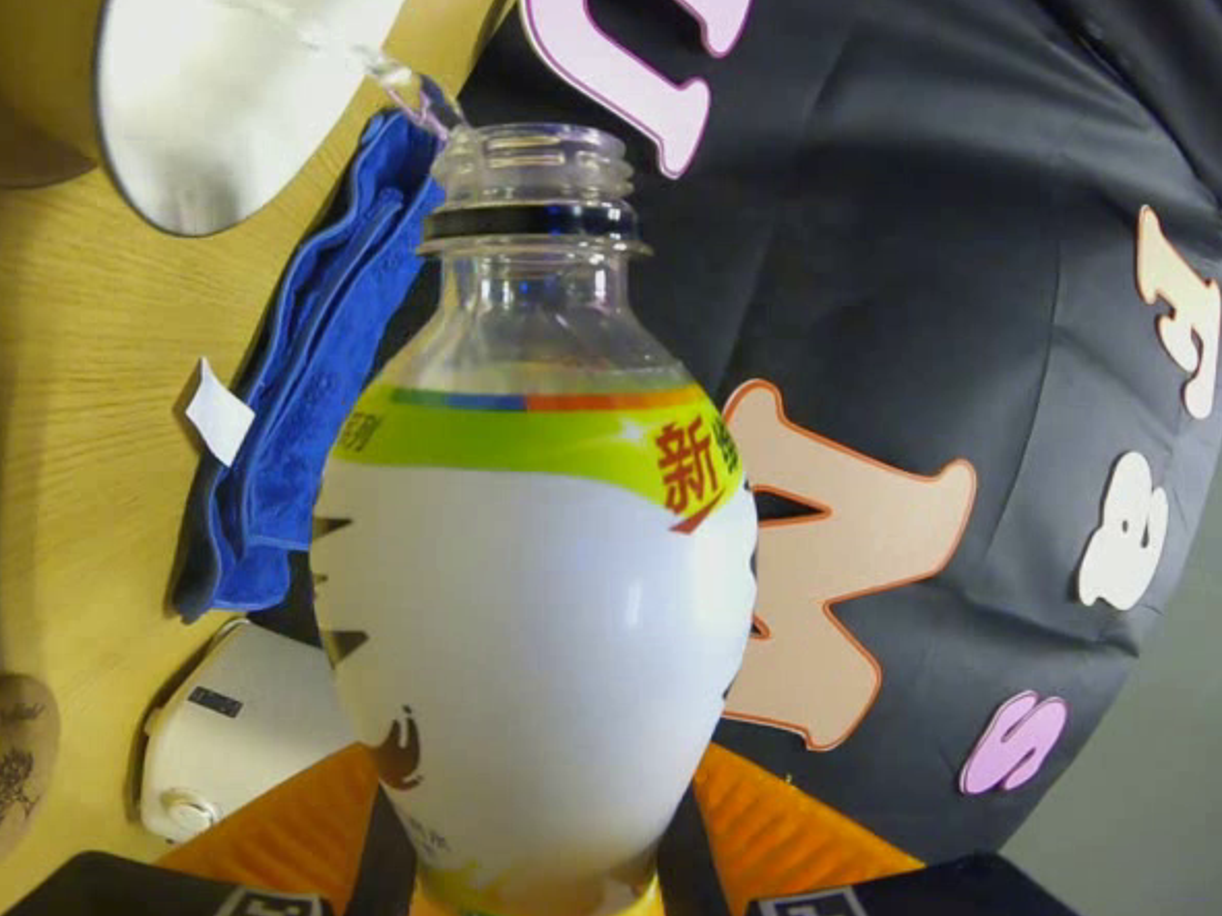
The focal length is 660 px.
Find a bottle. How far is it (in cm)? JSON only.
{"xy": [538, 501], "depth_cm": 6.9}
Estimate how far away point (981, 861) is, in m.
0.060
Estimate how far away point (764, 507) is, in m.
0.582
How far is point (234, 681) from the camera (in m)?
0.368
